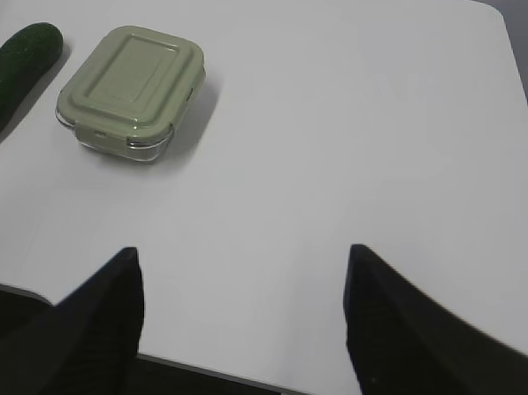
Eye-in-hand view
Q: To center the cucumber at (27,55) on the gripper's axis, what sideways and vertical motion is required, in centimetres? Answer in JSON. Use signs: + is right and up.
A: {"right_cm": -20.7, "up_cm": 1.0}
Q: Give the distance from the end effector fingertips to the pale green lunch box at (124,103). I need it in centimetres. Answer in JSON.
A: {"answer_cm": 29.5}
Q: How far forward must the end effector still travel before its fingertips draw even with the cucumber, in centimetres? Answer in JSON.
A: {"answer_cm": 35.7}
